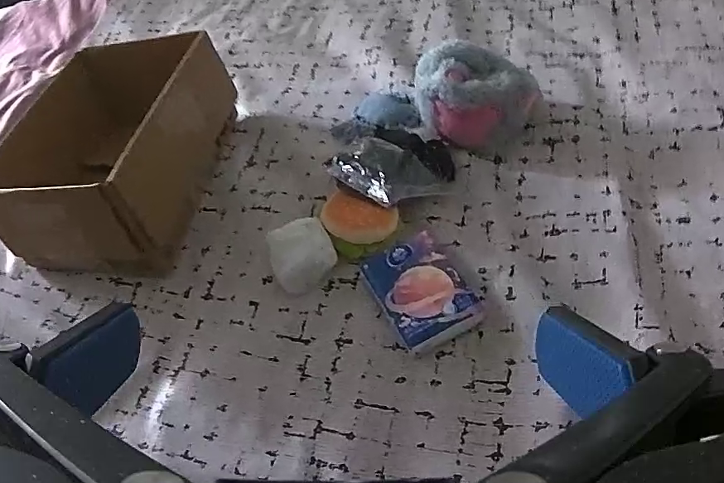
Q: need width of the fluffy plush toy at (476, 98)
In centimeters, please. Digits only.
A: 9.1
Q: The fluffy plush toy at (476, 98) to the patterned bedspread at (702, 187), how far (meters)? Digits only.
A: 0.176
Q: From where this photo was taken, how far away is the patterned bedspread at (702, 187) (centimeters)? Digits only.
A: 38.0
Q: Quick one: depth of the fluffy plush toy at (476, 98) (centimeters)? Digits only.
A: 42.6
